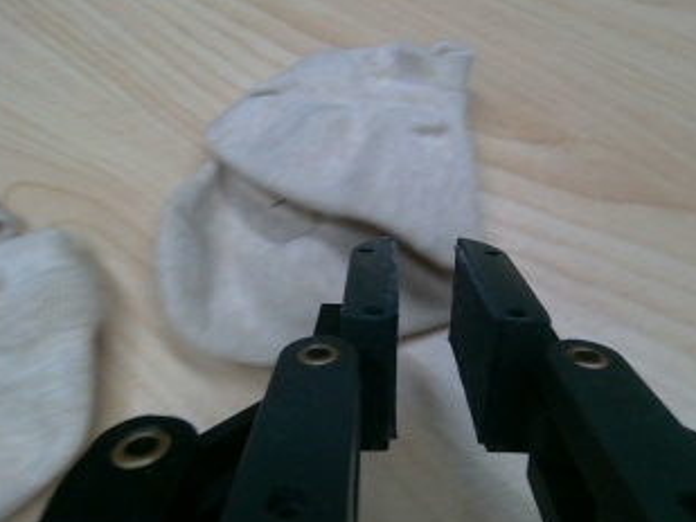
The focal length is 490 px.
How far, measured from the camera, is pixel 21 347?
0.12 meters

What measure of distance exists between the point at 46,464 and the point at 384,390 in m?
0.08

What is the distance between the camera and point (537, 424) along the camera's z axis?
0.07m

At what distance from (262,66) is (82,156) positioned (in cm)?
6.7

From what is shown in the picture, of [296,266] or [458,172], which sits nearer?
[296,266]

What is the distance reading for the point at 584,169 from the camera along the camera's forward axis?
15.6 centimetres

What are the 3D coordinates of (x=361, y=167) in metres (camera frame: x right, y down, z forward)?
(0.004, -0.026, 0.136)

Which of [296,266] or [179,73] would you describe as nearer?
[296,266]

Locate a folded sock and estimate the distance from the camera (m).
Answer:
(348,163), 0.137 m

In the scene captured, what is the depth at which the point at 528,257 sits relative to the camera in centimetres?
14.0

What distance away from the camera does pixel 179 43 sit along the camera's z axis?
0.18 meters

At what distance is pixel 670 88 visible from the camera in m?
0.17

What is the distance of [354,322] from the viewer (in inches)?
2.95

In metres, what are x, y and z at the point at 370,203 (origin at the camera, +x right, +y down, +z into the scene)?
(0.006, -0.014, 0.122)

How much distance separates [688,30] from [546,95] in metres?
0.08

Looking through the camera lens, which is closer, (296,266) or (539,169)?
(296,266)

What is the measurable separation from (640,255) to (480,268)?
0.267 feet

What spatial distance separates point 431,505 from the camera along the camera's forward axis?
110 millimetres
